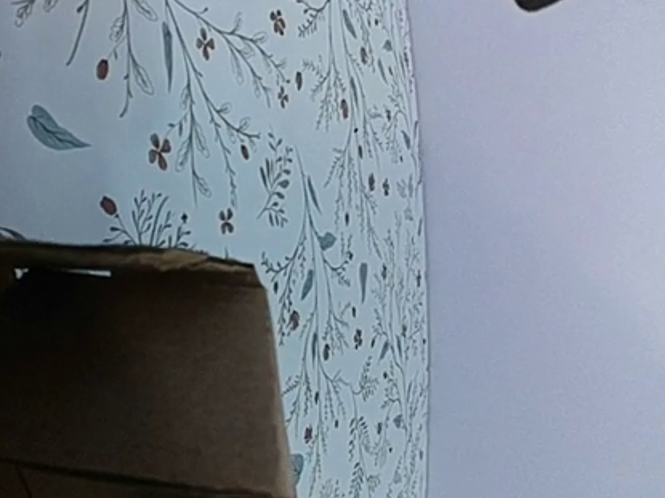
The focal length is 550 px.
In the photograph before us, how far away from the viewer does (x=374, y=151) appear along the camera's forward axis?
1.485ft

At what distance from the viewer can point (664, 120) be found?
504 mm

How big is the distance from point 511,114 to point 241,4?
1.282 feet

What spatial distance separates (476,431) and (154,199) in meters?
0.55

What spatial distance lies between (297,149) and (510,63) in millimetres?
353

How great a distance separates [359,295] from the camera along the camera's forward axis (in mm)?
416

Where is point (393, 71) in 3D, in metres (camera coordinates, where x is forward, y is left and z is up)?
(0.516, -0.061, 0.174)

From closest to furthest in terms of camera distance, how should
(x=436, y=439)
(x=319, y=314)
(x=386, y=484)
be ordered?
(x=319, y=314) → (x=386, y=484) → (x=436, y=439)

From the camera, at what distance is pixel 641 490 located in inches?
22.15

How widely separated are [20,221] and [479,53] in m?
0.54

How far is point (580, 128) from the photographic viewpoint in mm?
541

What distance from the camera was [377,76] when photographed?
465mm

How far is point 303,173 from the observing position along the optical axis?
1.075 ft

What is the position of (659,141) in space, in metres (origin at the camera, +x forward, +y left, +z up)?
(0.510, -0.353, 0.115)

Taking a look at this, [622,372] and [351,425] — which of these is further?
[622,372]

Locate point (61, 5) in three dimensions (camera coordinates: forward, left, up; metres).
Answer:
(0.156, 0.090, 0.083)

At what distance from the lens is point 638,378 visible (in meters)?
0.55

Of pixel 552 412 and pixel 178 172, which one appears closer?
pixel 178 172

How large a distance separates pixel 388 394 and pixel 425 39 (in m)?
0.39

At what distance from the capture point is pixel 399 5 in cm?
55.5

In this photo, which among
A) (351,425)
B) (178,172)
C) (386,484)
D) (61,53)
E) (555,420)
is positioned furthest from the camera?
(555,420)

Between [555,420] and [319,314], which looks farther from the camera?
[555,420]

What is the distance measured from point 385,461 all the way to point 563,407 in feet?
0.80
